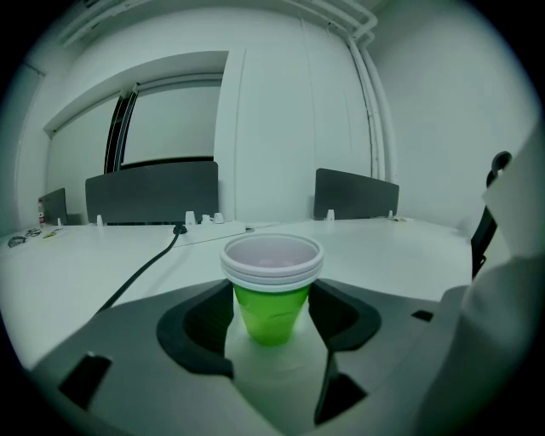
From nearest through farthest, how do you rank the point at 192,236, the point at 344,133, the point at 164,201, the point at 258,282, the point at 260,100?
the point at 258,282 < the point at 192,236 < the point at 164,201 < the point at 260,100 < the point at 344,133

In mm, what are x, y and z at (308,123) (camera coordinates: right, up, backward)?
(205, 534, -620)

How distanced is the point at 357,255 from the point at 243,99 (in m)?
0.81

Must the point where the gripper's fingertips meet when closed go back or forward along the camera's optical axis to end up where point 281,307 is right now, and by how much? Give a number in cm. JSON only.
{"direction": "back", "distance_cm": 3.9}

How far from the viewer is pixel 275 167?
24.07 inches

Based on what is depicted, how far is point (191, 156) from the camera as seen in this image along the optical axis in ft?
2.13

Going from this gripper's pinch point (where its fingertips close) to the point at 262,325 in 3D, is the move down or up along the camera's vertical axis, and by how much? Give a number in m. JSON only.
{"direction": "down", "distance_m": 0.025}

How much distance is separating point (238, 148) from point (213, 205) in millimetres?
292

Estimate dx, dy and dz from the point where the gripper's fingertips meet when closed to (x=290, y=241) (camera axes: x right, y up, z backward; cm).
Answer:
(0.7, 3.4, 0.5)

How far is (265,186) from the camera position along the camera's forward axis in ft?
2.01

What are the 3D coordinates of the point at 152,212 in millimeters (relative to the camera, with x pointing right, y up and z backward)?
(-501, 24, -422)

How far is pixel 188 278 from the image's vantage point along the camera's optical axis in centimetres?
16.3

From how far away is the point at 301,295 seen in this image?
0.247 feet

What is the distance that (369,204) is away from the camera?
677mm

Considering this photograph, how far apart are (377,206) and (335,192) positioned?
0.38 meters

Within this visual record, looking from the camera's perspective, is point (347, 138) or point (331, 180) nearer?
point (331, 180)

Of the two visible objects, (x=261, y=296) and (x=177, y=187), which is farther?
(x=177, y=187)

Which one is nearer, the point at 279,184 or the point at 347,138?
the point at 279,184

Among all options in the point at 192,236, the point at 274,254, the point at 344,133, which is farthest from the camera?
the point at 344,133

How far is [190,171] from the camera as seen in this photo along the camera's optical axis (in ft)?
1.42

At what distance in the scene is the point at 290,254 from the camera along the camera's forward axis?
0.10 m

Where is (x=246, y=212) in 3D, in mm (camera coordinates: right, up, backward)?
(-124, 27, -608)

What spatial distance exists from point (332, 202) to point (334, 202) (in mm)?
11

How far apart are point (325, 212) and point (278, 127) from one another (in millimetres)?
497

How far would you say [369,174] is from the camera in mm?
804

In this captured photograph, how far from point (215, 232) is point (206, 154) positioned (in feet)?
1.90

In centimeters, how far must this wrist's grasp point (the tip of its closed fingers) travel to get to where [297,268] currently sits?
5.0
